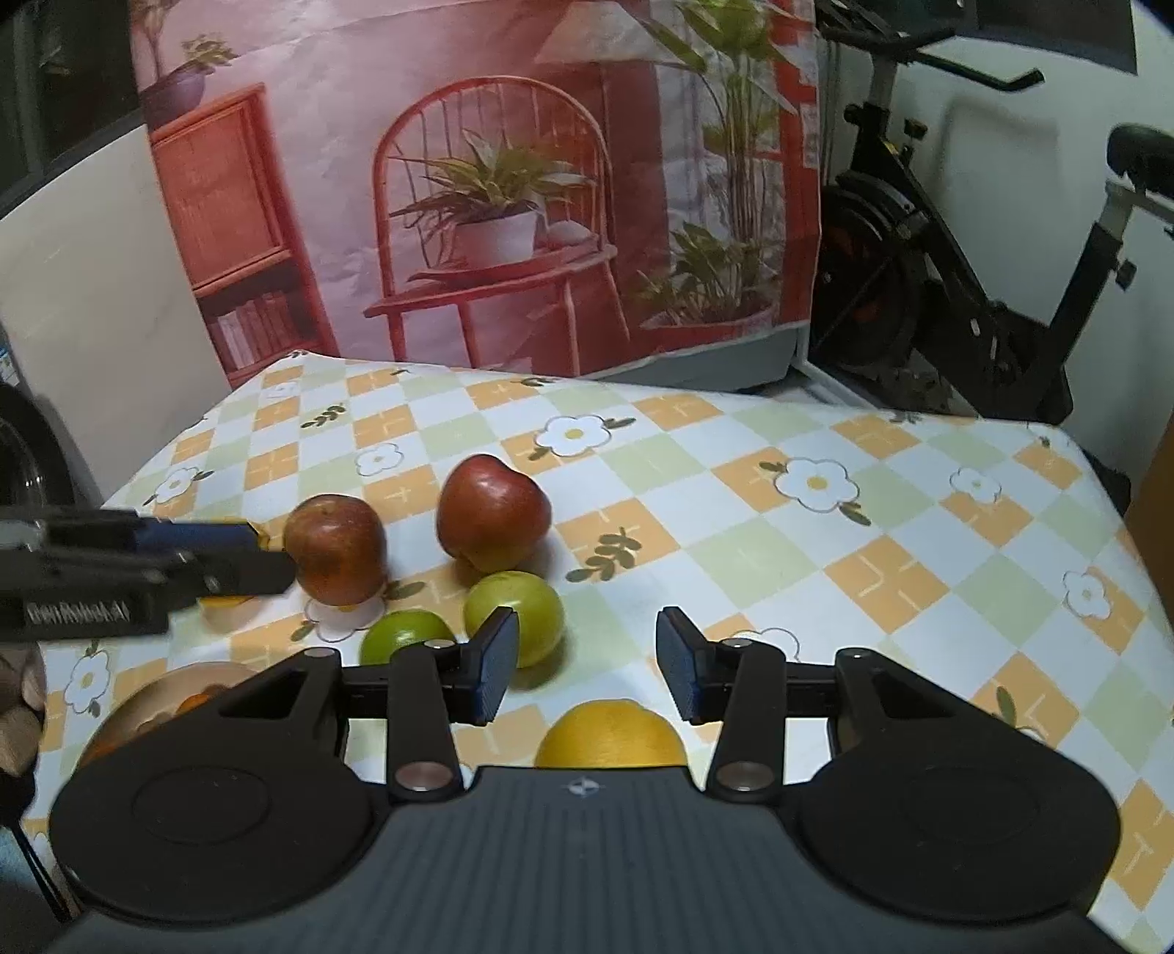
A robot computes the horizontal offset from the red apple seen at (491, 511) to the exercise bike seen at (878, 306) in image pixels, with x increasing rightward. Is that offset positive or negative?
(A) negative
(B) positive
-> B
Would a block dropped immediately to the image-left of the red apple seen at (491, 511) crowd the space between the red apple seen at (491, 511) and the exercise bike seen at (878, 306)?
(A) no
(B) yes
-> A
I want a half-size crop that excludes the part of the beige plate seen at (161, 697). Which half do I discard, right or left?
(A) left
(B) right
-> A
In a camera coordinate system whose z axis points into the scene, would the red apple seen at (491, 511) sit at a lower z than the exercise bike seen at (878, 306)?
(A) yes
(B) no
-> A
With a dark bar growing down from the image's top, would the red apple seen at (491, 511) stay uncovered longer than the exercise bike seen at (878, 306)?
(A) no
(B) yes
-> B
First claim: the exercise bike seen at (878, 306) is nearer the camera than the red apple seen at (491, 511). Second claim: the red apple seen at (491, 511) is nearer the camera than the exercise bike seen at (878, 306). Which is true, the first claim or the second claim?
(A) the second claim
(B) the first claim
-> A
